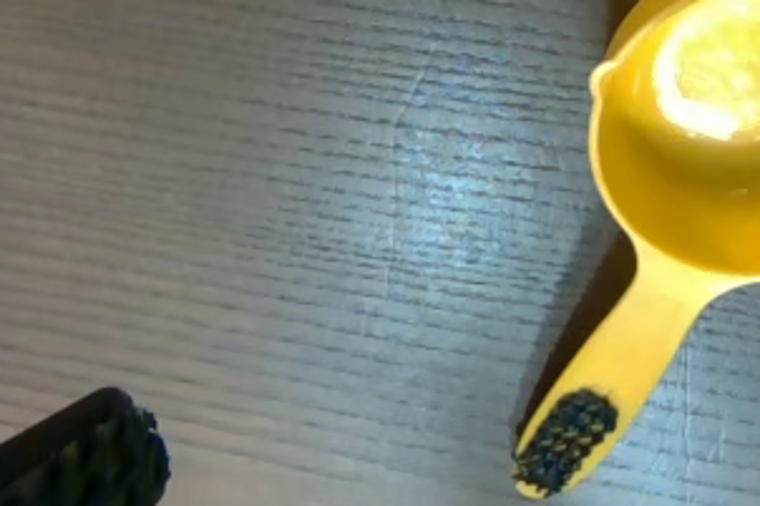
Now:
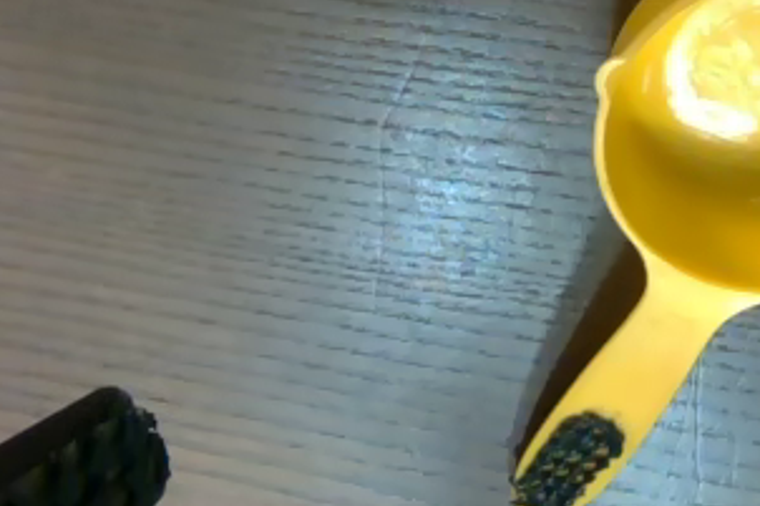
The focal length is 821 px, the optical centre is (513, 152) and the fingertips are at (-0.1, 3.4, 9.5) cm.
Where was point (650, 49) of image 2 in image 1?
[640, 54]
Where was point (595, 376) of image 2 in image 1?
[590, 355]
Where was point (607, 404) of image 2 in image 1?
[602, 381]
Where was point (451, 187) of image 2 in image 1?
[458, 181]
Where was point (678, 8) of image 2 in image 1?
[663, 18]
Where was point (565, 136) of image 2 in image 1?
[563, 134]
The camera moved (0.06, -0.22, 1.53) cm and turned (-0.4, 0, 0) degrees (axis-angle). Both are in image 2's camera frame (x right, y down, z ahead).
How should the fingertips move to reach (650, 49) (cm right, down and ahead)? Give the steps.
Match in image 1: (640, 54)
Lens distortion: small
Without the rotation = (640, 54) rotated by (0.4, 0, 0) degrees = (640, 48)
Shift in x = 640 - 650 = -10 px
Pixels from centre = 640 - 513 = 127 px
Depth = (focal length * move right - pixels from centre * move ahead) / shift = (821 * 0.06 - 127 * 1.53) / (-10) = (49.26 - 194.31) / (-10) = -145.05 / (-10) = 14.5 cm
Right of the camera = (x - centre x) * depth / focal length = (650 - 513) * 14.5 / 821 = 2.4 cm
Down from the camera = (y - centre y) * depth / focal length = (49 - 152) * 14.5 / 821 = -1.8 cm
From the fingertips = (right, down, depth) - fingertips = (2.4, -1.8, 14.5) - (-0.1, 3.4, 9.5) = (2.5, -5.2, 5.0) cm
If I closed now, would that point be between the fingertips? no
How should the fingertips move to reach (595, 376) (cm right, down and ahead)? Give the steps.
Match in image 1: (590, 355)
Lens distortion: small
Without the rotation = (590, 355) rotated by (0.4, 0, 0) degrees = (590, 349)
Shift in y = 349 - 376 = -27 px
Pixels from centre = 349 - 152 = 197 px
Depth = (focal length * move down - pixels from centre * move ahead) / shift = (821 * (-0.22) - 197 * 1.53) / (-27) = (-180.62 - 301.41) / (-27) = -482.03 / (-27) = 17.9 cm
Right of the camera = (x - centre x) * depth / focal length = (595 - 513) * 17.9 / 821 = 1.8 cm
Down from the camera = (y - centre y) * depth / focal length = (376 - 152) * 17.9 / 821 = 4.9 cm
From the fingertips = (right, down, depth) - fingertips = (1.8, 4.9, 17.9) - (-0.1, 3.4, 9.5) = (1.9, 1.5, 8.4) cm
If I closed now, would that point be between the fingertips? no
